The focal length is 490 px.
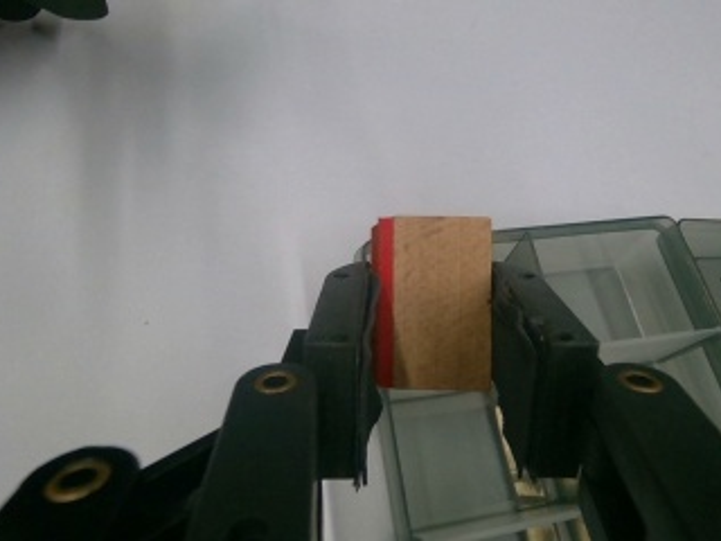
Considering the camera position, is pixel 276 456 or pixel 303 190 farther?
pixel 303 190

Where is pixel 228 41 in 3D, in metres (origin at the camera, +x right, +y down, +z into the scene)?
(-0.071, -0.124, 0.270)

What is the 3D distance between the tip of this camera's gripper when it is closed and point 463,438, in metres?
0.099

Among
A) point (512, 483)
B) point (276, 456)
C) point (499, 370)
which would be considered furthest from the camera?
point (512, 483)

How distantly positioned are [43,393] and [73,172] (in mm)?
99

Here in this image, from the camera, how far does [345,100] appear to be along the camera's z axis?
0.851 feet

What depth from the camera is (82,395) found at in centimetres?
18.6

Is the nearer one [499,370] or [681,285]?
[499,370]

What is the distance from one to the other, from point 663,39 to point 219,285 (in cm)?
31.6

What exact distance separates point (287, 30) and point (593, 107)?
18.0 cm

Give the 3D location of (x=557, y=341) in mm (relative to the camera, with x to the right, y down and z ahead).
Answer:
(28, 10, 68)

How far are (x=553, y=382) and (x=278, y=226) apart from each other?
171 millimetres

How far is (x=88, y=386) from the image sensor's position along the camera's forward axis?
187 millimetres

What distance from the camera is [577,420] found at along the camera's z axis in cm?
7.0

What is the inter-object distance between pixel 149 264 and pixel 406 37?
0.629 ft

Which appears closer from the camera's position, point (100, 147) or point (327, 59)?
point (100, 147)

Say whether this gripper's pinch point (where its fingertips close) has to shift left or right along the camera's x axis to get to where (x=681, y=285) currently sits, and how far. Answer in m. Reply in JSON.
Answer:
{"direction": "right", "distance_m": 0.115}

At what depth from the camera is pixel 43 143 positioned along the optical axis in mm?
232

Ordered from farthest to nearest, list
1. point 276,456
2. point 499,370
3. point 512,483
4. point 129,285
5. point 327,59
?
point 327,59 → point 129,285 → point 512,483 → point 499,370 → point 276,456

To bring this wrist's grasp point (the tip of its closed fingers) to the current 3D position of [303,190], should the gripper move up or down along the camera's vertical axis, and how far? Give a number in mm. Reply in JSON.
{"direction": "up", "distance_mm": 44}

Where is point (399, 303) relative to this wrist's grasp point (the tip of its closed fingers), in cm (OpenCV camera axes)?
(-0.9, -0.1, -2.8)

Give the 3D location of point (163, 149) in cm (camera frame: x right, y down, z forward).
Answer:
(-9.2, -5.7, 23.6)

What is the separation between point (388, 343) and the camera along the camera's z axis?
8.4 cm

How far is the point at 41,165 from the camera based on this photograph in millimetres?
227

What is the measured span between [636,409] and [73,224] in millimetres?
224

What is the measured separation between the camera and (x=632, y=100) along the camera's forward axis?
280mm

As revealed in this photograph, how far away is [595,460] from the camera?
6.6 cm
